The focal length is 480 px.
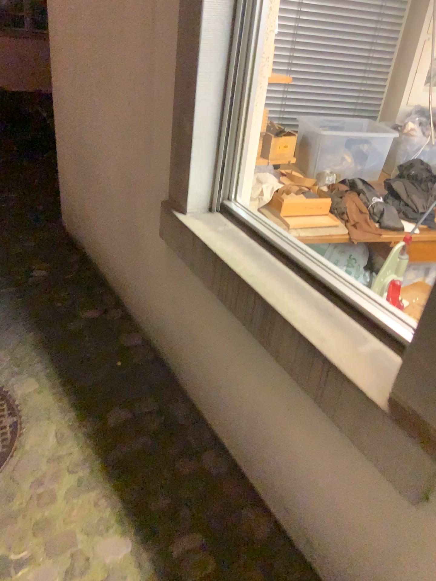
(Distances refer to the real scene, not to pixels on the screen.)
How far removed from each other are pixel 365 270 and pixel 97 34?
1838 mm

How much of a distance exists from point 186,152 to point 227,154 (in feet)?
0.49

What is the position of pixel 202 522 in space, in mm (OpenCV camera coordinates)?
(-43, 680, 1376)

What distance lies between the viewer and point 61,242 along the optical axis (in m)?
3.12

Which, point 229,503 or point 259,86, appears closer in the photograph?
point 229,503

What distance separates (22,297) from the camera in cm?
244

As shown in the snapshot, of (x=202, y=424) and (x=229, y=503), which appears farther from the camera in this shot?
(x=202, y=424)

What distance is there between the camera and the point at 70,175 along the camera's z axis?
2.82 metres

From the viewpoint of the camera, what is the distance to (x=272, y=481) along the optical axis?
138 centimetres

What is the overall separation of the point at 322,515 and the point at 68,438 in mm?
890

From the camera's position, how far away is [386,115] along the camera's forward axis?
10.8ft

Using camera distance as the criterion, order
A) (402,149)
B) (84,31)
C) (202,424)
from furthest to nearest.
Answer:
(402,149), (84,31), (202,424)

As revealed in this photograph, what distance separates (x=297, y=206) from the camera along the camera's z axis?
222cm

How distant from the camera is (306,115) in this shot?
10.6 ft

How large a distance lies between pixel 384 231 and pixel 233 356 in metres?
1.25

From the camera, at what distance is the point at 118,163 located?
2.10 m

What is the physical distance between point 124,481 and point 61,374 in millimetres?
610

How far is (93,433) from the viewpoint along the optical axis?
1652mm

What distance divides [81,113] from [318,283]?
181 centimetres

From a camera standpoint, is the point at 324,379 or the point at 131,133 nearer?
the point at 324,379

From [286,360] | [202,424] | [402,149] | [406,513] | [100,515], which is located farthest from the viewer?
[402,149]

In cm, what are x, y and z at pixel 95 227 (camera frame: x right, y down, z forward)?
(-66, -31, 262)

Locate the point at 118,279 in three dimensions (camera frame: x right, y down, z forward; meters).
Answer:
(-0.50, -0.03, 2.42)
